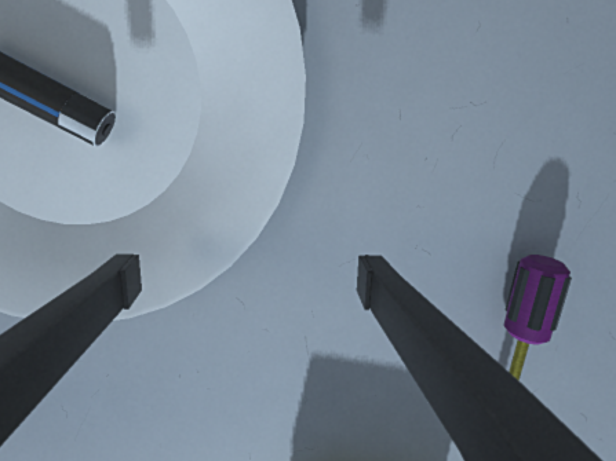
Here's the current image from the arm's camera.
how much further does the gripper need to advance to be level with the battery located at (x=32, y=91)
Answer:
2.5 centimeters.
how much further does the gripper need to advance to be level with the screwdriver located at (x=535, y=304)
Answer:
2.4 centimeters.
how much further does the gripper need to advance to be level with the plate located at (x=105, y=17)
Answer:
4.4 centimeters.
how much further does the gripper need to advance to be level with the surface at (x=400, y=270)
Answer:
4.6 centimeters.
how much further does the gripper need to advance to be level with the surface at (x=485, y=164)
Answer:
4.6 centimeters.
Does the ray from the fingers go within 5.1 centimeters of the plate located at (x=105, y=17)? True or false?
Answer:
False.
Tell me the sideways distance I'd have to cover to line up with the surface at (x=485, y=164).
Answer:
Right 11.7 centimeters.
